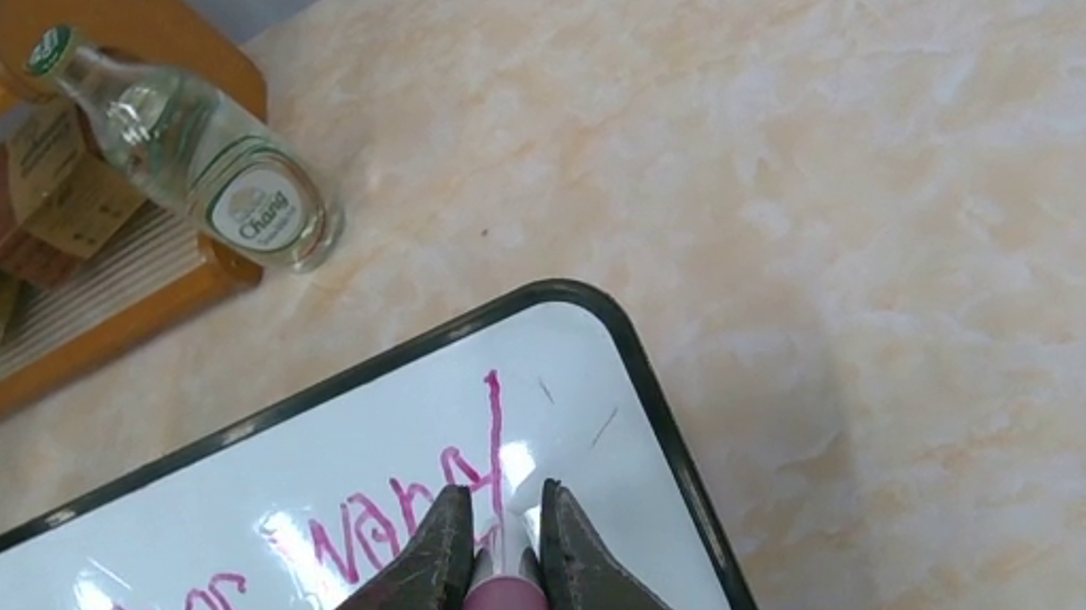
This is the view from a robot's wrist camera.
To be at the bottle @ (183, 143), must the whiteboard @ (230, 543) go farther from the camera or closer to it?
Answer: farther
Ignoring left and right, is the whiteboard @ (230, 543) up or down from the bottle in the picture?
Answer: down
Would the whiteboard @ (230, 543) need to be nudged right or left to be horizontally centred in the image?
Answer: right
From what you can see, is the bottle too wide to fit between fingers opened to 10 centimeters? Reply YES or NO.
Answer: NO
Which side of the image should the bottle move toward to become horizontally centred?
Answer: right
